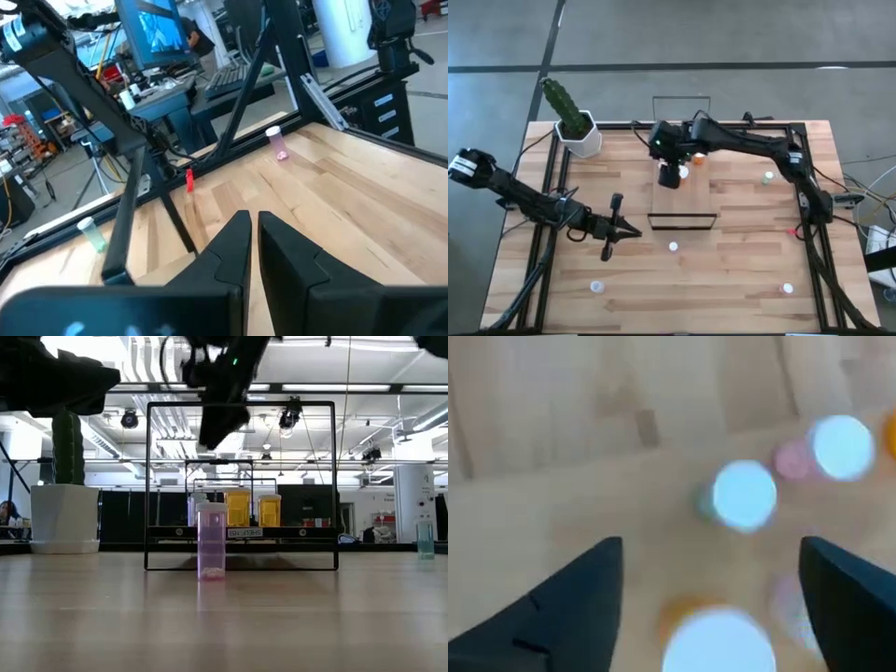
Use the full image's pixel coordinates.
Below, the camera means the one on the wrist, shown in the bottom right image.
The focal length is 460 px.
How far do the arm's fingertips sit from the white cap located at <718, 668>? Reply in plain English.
Distance from the fingertips to the white cap located at <718, 668>: 2.9 inches.
